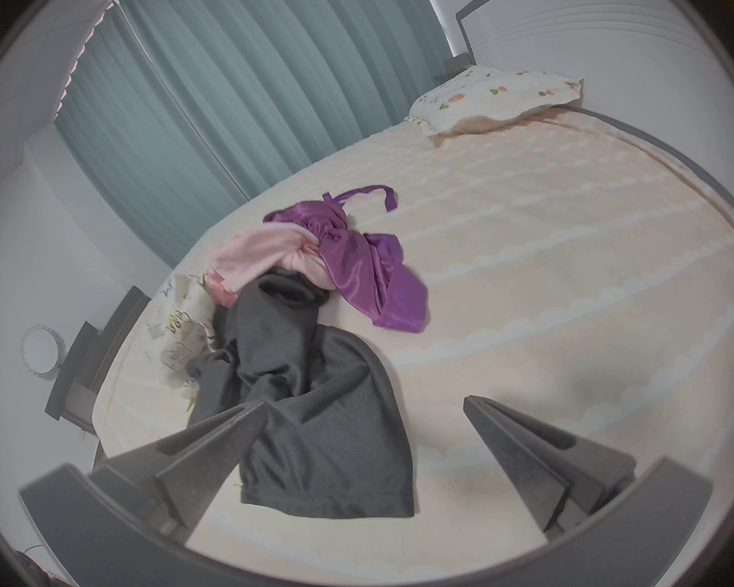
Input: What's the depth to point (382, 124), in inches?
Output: 46.2
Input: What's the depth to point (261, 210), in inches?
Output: 30.9
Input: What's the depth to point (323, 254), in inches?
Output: 8.8
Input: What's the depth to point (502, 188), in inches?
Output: 9.9
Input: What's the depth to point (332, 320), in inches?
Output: 9.0
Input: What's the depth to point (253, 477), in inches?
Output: 5.1
